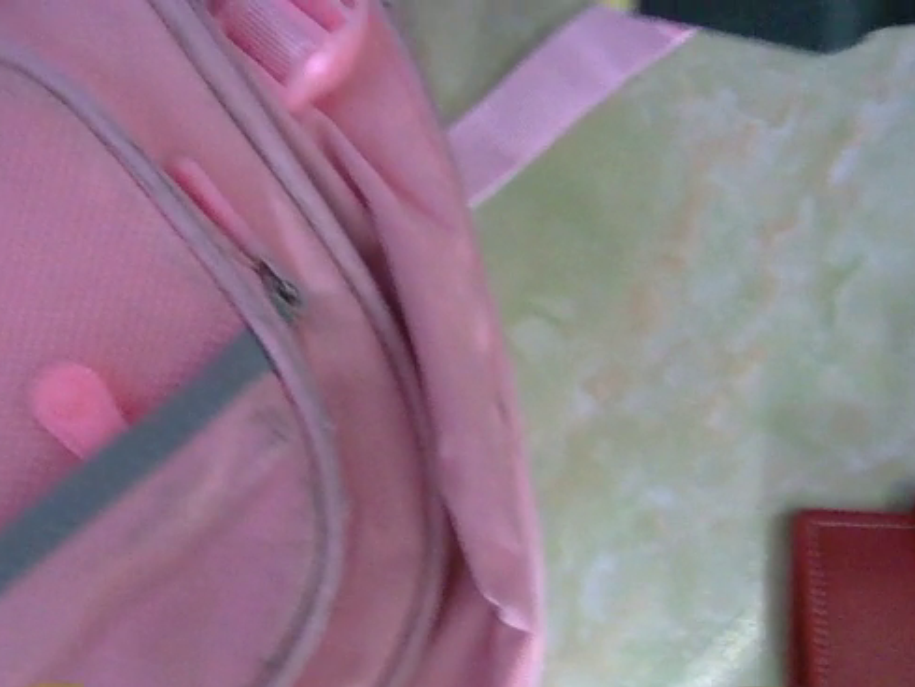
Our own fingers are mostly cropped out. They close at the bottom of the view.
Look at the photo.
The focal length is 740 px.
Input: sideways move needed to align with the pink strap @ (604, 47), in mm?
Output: right 64 millimeters
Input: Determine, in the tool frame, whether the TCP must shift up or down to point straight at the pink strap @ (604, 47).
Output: up
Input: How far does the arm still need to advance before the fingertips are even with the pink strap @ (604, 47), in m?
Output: approximately 0.211 meters
